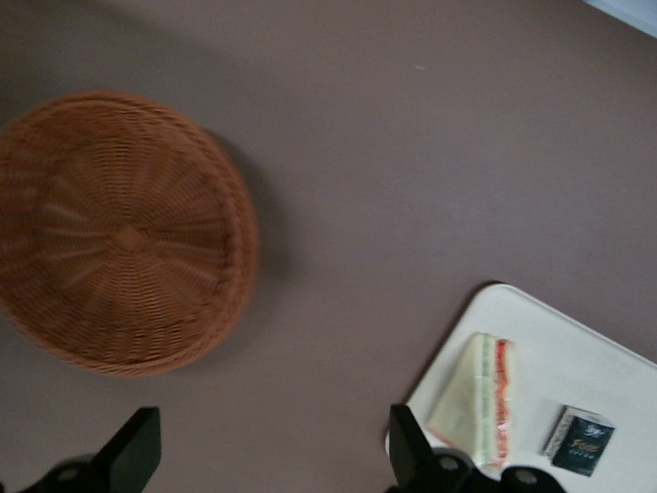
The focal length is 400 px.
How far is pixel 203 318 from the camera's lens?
17.29 inches

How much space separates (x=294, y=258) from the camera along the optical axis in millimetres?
459

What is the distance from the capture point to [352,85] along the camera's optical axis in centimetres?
42.5

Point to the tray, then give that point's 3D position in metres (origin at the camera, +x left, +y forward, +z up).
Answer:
(589,354), at (-0.315, 0.482, -0.126)

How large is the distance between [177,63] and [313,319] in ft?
1.05

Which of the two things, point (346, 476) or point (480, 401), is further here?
point (346, 476)

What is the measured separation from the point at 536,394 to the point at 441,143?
1.085 ft

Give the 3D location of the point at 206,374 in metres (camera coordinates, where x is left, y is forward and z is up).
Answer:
(0.152, 0.486, -0.150)

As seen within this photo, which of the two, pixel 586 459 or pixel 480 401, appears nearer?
pixel 480 401

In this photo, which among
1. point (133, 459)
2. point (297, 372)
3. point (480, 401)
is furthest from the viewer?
point (297, 372)

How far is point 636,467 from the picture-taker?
510mm

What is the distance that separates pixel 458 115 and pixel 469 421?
0.34m

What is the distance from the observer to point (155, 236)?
0.44 m

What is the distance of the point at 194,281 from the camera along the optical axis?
0.45m

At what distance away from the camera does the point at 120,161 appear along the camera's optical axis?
0.43m

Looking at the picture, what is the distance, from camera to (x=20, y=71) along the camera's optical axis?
42.1 cm

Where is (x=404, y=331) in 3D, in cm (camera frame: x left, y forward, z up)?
(-8.8, 47.7, -9.5)

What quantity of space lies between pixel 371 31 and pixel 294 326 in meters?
0.34
